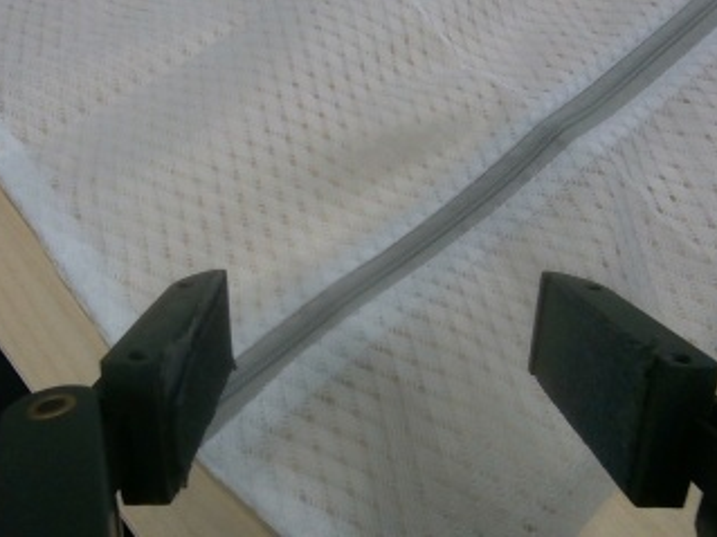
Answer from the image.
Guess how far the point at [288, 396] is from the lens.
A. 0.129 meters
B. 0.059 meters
A.

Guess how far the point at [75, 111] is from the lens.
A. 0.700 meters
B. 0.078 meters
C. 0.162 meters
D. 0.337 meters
C.

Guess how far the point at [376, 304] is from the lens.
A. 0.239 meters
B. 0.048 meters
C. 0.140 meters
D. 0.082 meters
C.

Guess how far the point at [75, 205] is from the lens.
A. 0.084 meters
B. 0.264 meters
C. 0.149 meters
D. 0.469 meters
C.

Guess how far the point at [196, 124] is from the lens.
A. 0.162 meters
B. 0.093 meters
A.

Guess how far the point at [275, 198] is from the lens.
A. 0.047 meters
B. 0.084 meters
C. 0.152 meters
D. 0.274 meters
C.

